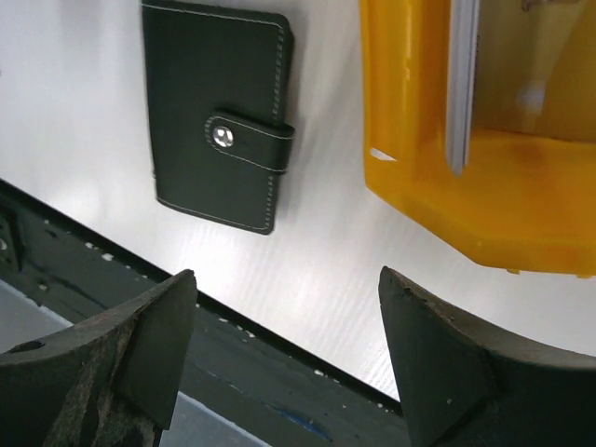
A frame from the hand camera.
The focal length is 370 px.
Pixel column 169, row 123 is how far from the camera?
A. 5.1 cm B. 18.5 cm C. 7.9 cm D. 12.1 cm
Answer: B.
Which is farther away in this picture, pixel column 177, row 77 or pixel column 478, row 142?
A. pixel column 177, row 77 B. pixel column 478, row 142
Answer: A.
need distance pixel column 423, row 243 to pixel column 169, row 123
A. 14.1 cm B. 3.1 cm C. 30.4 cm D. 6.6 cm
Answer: A.
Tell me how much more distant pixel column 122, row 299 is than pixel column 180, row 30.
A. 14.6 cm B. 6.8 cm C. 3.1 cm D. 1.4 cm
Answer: A.
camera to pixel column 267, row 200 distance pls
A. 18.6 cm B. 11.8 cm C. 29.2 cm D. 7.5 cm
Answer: A.
